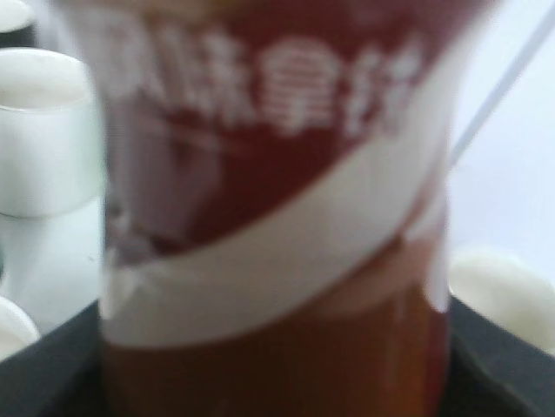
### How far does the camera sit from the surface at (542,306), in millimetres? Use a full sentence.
Seen from the camera, the surface at (542,306) lies at a depth of 249 millimeters.

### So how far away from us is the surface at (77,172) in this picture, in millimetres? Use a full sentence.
The picture puts the surface at (77,172) at a depth of 301 millimeters.

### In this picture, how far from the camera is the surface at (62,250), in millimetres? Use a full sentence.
The surface at (62,250) is at a depth of 290 millimeters.

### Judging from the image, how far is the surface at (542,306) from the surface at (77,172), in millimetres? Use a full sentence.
In the real scene, the surface at (542,306) and the surface at (77,172) are separated by 308 millimeters, point to point.

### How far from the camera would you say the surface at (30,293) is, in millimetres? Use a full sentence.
In this image, the depth of the surface at (30,293) is roughly 264 millimeters.

